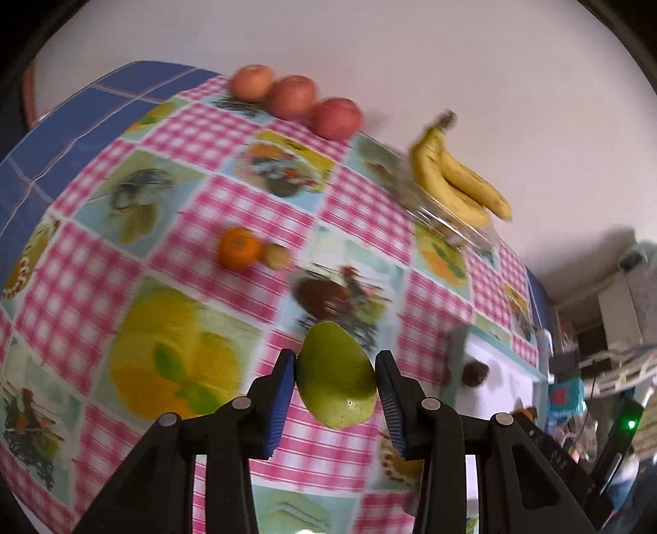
measured distance the green lime-like fruit at x=336, y=376 to the spot at pixel x=164, y=123: 35.9 cm.
measured distance the tabletop at x=214, y=136 to the mandarin at x=238, y=247: 18.5 cm.
measured distance the small yellowish fruit at x=277, y=256 to the spot at pixel x=421, y=132: 36.0 cm.
measured distance the spot at pixel x=269, y=130 to the spot at pixel x=174, y=329: 28.4 cm.
